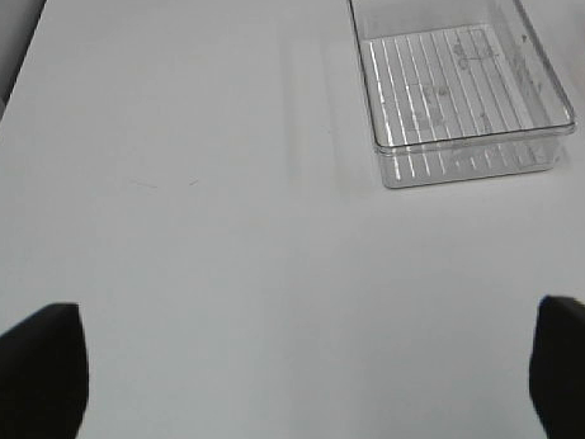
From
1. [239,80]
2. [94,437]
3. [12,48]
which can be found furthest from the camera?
[12,48]

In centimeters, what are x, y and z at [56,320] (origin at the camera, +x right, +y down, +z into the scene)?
(-4.0, 1.7, 11.0)

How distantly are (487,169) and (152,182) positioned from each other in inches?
9.78

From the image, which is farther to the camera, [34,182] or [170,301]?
[34,182]

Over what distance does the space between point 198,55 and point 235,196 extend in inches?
6.82

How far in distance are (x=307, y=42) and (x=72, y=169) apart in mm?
230

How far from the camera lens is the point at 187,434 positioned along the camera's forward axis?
0.36 metres

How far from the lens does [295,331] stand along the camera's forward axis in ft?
1.29

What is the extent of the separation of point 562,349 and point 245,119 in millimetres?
423

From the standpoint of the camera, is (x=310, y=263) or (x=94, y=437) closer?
(x=94, y=437)

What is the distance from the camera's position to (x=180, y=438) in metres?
0.36

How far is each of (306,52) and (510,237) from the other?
25.0cm

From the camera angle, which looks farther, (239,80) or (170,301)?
(239,80)

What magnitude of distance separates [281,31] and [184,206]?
21.0 centimetres

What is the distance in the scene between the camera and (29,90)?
22.18 inches

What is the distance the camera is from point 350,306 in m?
0.40

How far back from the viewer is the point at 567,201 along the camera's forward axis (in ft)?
1.39

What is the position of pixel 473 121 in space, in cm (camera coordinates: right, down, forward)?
(14.1, -7.6, 47.9)

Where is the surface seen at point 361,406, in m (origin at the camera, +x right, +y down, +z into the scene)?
(0.039, 0.104, 0.359)

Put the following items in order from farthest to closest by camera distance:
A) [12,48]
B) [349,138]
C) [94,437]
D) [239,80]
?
[12,48], [239,80], [349,138], [94,437]

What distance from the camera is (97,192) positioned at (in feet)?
1.58

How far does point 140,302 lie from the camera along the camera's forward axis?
41.9 centimetres

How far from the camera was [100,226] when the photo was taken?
46.2 centimetres
